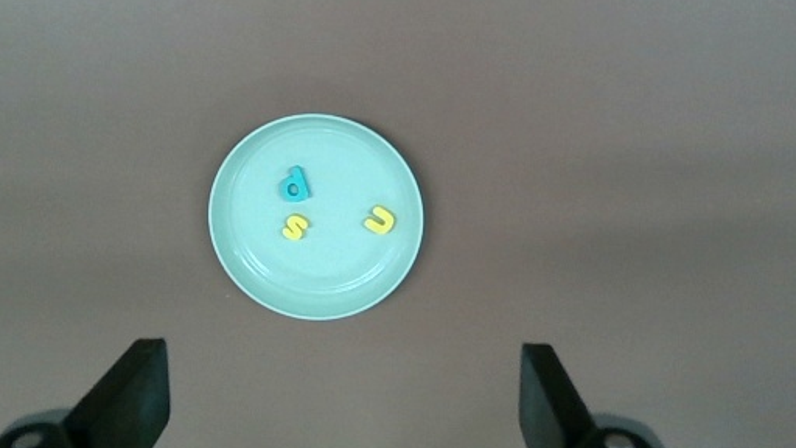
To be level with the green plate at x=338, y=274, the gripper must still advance 16 inches.
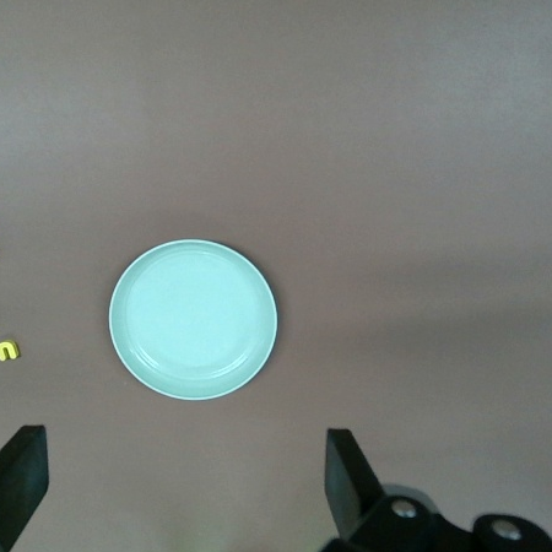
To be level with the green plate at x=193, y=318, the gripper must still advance 16 inches.
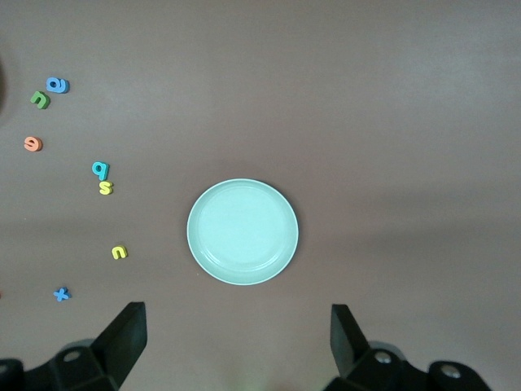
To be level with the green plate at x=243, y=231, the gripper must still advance 16 inches.
